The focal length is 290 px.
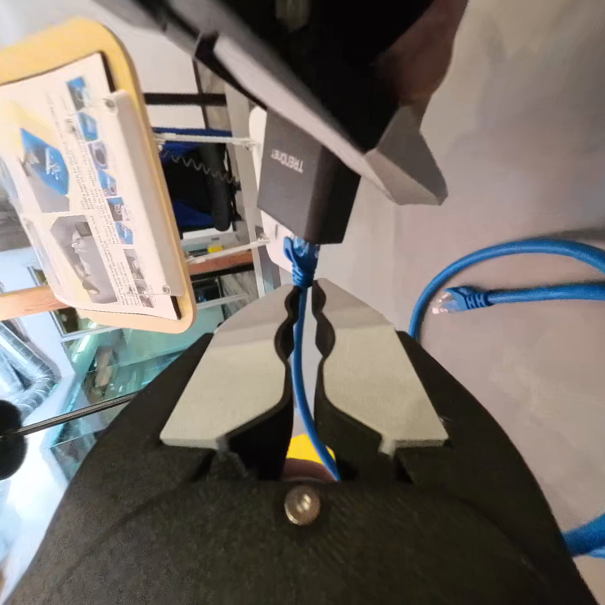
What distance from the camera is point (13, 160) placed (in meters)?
0.374

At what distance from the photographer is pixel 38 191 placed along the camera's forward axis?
1.243 feet

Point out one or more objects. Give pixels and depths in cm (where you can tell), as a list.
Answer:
- switch (296,175): 11.2 cm
- blue ethernet cord (298,371)
- printed sheet (85,193): 35.7 cm

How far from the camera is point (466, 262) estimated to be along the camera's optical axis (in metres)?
0.163

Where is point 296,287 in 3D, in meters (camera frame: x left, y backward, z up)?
(0.003, -0.120, 0.006)

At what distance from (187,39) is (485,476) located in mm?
147

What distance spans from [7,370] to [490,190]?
4.139 metres

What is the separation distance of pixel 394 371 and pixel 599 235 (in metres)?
0.110

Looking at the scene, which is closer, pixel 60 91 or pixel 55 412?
pixel 60 91

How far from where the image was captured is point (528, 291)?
13.9 cm

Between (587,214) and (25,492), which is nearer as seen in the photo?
(587,214)

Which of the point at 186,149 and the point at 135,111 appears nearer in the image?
the point at 135,111

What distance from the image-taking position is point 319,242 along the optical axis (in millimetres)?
115

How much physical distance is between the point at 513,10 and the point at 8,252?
174.85 inches

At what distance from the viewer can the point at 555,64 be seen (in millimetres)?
114

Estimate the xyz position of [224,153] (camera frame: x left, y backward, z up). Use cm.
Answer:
(49.5, -184.4, 95.2)

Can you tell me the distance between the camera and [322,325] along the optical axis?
0.102 m

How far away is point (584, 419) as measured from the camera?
0.134 meters
